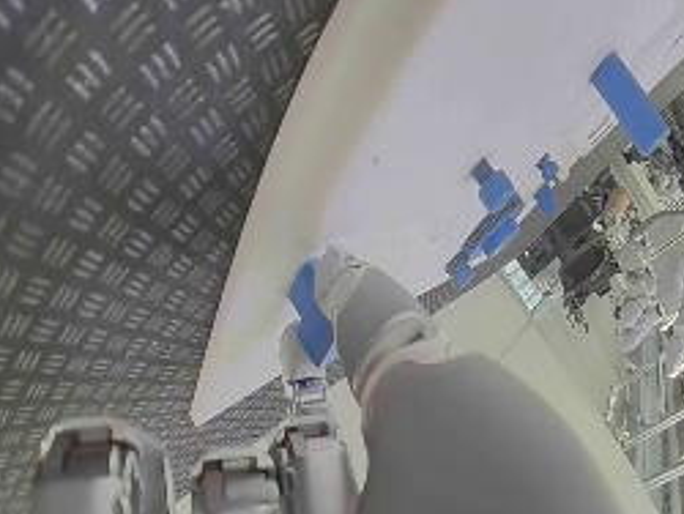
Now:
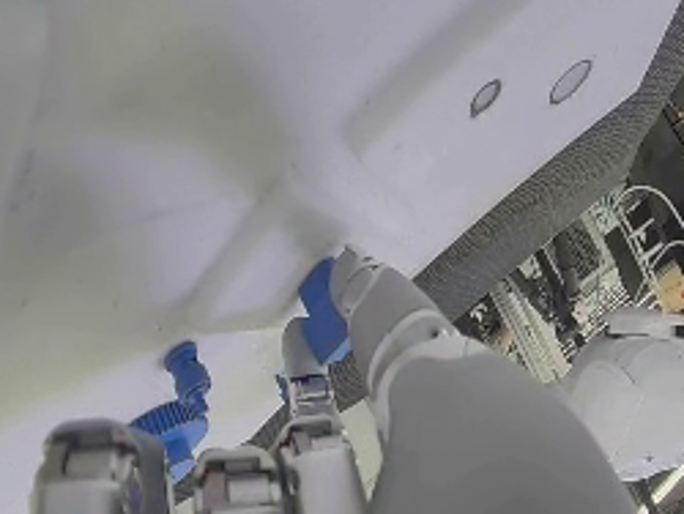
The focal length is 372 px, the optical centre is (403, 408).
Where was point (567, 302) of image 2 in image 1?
out of view
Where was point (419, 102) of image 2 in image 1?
[654, 47]
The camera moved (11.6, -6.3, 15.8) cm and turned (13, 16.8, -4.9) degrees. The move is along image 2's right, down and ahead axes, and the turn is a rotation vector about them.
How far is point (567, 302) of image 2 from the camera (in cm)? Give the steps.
Match in image 1: out of view, so can't triangulate
Depth by eye ≈ 71.9 cm
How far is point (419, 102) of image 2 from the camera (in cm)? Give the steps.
Match in image 1: (654, 47)
Lens distortion: too large to triangulate
Depth by eye ≈ 9.3 cm
